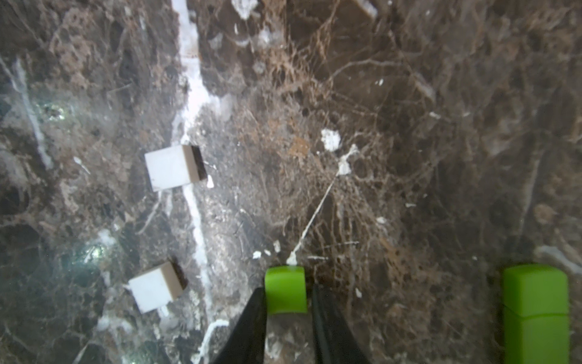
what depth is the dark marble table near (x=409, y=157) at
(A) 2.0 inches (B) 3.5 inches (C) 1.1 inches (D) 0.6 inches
B

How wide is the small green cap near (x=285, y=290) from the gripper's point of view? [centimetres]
1.8 centimetres.

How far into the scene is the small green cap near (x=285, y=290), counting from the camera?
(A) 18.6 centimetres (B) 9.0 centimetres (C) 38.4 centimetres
B

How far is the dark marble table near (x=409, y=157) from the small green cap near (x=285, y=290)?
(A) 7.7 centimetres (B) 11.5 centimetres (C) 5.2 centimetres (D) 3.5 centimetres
A

